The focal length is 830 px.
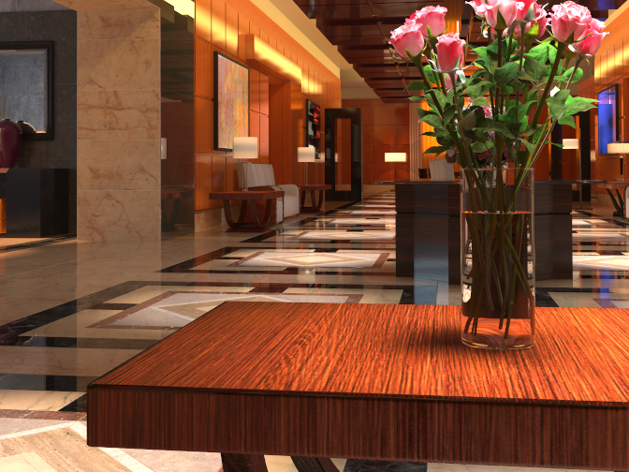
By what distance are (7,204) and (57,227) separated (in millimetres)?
705

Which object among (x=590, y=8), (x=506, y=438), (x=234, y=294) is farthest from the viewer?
(x=590, y=8)

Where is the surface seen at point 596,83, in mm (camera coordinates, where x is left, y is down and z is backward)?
(-6628, -3563, -19186)

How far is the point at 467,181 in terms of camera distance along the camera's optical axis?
1332 mm

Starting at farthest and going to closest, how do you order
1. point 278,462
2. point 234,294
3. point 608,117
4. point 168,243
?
1. point 608,117
2. point 168,243
3. point 234,294
4. point 278,462

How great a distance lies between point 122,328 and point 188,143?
6572 mm

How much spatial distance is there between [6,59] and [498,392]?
11140 millimetres

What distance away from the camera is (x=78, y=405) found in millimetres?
2993

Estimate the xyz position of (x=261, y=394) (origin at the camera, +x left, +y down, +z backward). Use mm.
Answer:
(69, 205, -1104)

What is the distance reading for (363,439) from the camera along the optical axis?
1.09 meters

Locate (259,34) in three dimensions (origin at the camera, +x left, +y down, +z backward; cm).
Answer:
(101, -371, -1502)

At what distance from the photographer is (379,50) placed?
16679 millimetres

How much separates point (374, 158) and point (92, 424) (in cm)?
3270

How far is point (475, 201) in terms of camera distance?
132cm

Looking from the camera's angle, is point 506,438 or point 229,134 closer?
point 506,438

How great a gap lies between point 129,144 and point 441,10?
879cm

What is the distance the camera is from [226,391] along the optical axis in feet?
3.64

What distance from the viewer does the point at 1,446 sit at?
8.40 feet

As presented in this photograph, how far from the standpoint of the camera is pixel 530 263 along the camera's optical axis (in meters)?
1.33

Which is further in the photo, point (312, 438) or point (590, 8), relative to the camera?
point (590, 8)

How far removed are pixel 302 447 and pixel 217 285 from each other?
4978 millimetres

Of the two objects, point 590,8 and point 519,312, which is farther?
point 590,8

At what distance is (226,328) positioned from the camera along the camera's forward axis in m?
1.53
